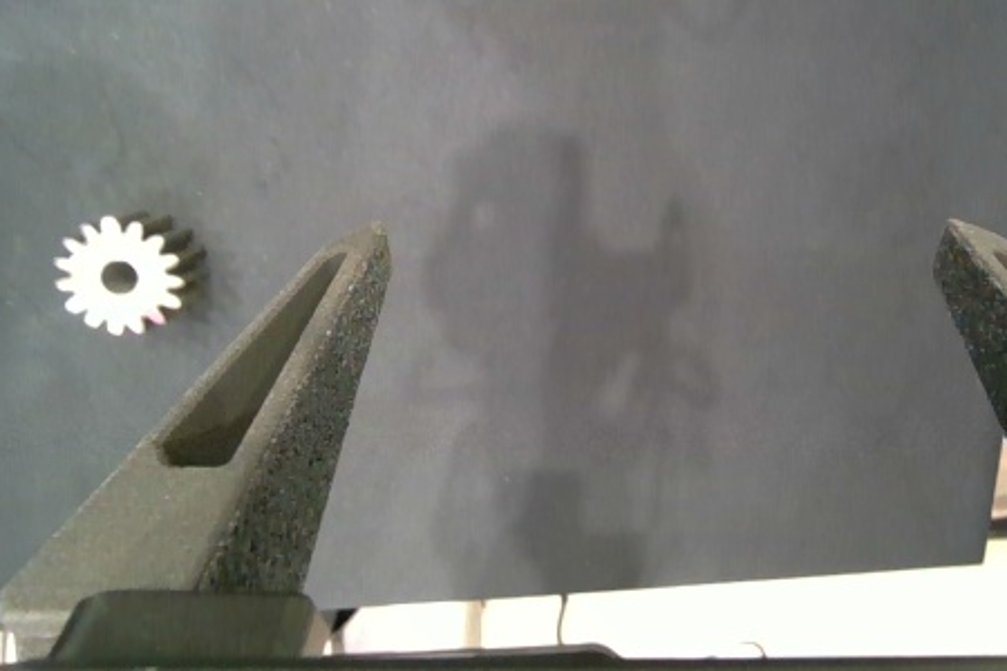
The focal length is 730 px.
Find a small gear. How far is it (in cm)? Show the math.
Position in the image: (130, 265)
Opposite edges: (124, 217), (136, 332)
Size in the image = √((136 - 124)² + (332 - 217)²) = 116 px
Real size ≈ 5.0 cm
Depth = focal length · real size / size in the image = 730 · 5.0 / 116 = 31.5 cm
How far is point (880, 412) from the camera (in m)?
0.402
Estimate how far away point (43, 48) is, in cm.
31.1
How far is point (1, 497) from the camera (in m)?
0.348
